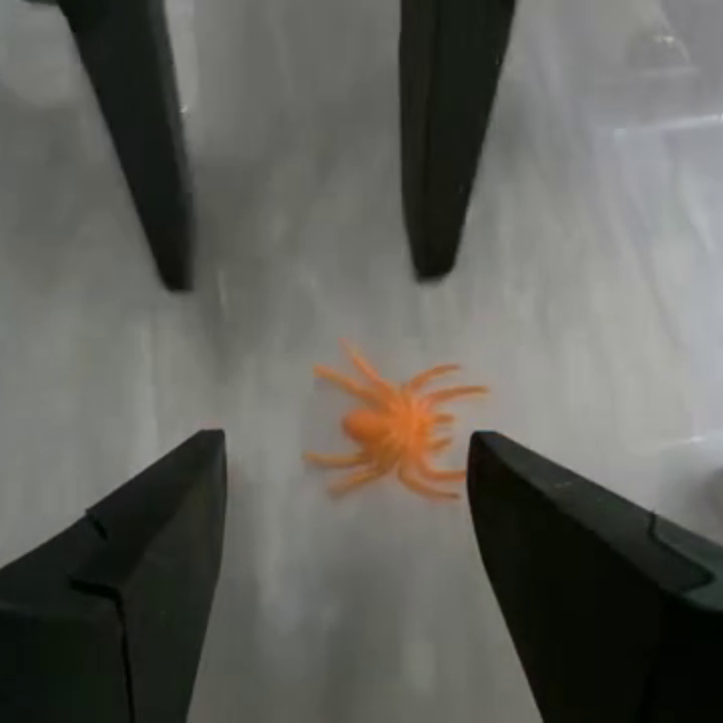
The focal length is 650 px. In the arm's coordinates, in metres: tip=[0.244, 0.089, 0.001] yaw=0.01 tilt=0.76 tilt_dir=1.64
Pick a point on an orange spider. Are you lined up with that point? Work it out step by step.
Orange spider: at (394, 426)
Where the gripper would land if it went straight down: (364, 481)
Offset right in the picture ≈ 0.006 m
Offset up in the picture ≈ 0.010 m
Picture right, in the arm's axes = (cos(yaw), sin(yaw)) = (cos(0.01), sin(0.01)) = (1.000, 0.010)
Picture up, in the arm's axes = (-sin(yaw), cos(yaw)) = (-0.010, 1.000)
Move = offset right * picture right + offset up * picture up = 0.006 * (1.000, 0.010) + 0.010 * (-0.010, 1.000) = (0.006, 0.010) m
New position = tip + move = (0.244, 0.089) + (0.006, 0.010) = (0.250, 0.099) m
Distance to move = sqrt(0.006^2 + 0.010^2) = 0.012 m
Lined up (within 0.02 m)? 0.012 < 0.02, so yes
